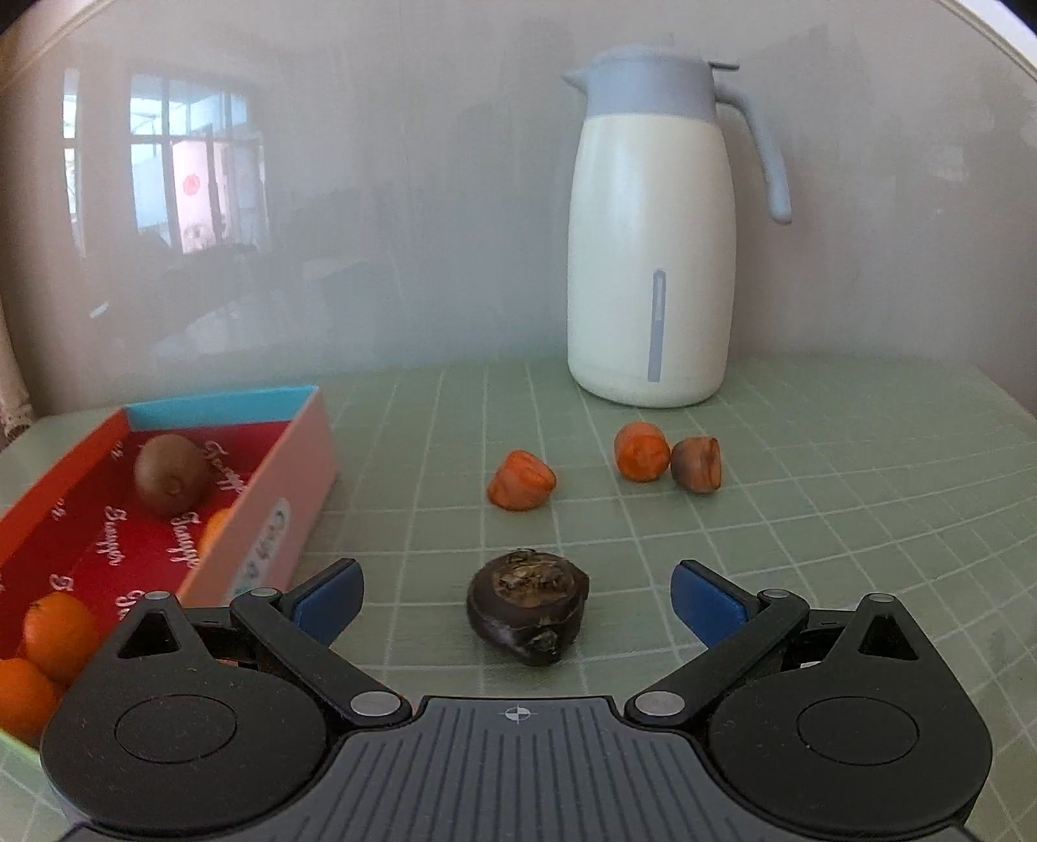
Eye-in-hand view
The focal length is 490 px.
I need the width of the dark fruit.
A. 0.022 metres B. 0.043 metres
B.
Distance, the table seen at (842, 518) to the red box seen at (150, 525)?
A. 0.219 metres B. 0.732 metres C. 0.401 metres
C.
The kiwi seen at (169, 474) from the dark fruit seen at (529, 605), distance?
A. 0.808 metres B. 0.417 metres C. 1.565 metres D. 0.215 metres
D.
